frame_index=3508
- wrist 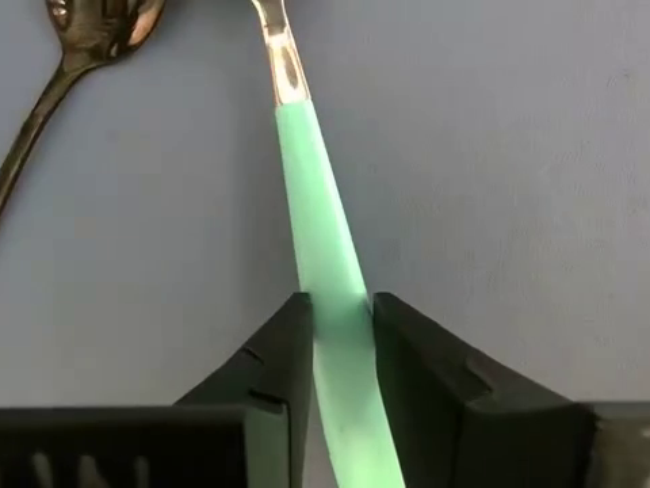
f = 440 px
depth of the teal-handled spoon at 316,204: 0.11 m
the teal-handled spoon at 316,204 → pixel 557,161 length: 0.07 m
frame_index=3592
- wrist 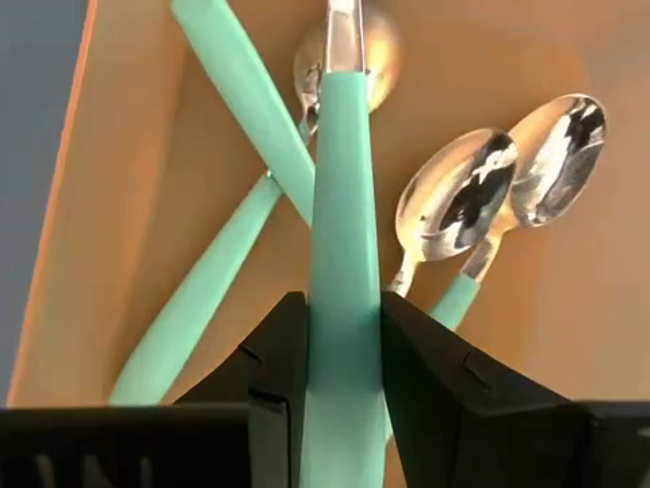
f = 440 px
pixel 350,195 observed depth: 0.11 m
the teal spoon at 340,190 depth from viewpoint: 0.11 m
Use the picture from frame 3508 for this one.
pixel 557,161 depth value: 0.12 m
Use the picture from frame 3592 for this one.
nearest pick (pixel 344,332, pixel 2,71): pixel 344,332
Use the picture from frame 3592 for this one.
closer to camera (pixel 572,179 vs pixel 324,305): pixel 324,305
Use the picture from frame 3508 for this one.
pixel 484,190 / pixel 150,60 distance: 0.10 m
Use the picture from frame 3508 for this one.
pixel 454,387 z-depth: 0.07 m
